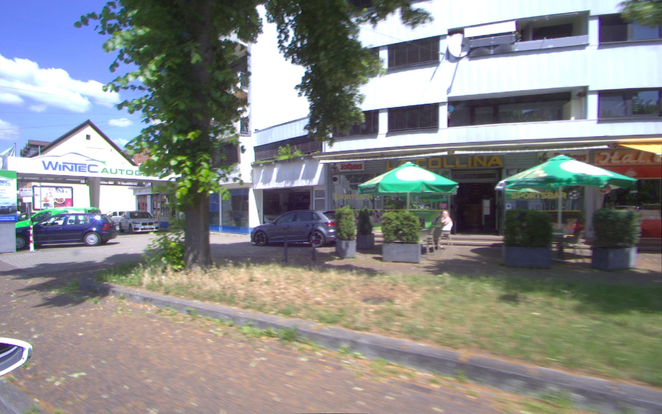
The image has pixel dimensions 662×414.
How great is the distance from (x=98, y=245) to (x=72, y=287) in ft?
32.9

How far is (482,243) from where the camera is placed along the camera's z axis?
12.5 meters

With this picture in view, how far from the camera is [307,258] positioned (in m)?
10.3

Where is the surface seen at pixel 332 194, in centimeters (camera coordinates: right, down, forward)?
(5, -87, 1593)

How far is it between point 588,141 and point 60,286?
50.4 feet

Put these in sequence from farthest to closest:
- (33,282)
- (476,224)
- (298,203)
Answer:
(298,203), (476,224), (33,282)

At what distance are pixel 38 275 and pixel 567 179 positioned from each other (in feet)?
42.8

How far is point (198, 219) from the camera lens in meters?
6.29

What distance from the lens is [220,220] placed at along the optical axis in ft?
75.5

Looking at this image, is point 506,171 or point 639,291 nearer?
point 639,291

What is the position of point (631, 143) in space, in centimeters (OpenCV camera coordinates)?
(1013, -226, 1143)

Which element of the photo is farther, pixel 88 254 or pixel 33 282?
pixel 88 254

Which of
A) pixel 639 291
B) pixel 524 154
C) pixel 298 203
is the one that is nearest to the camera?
pixel 639 291

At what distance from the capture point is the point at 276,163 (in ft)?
61.1

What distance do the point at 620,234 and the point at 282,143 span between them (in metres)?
14.8

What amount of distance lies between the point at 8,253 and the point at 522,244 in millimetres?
17407

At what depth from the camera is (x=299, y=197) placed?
104 ft

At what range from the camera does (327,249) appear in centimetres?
1219

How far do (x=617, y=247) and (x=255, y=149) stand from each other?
17.4 m

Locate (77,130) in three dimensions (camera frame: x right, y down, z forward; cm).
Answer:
(-3275, -1021, 4362)

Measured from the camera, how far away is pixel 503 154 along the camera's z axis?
12.3 metres

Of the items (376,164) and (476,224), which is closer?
(376,164)

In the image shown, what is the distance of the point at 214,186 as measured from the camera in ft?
18.1
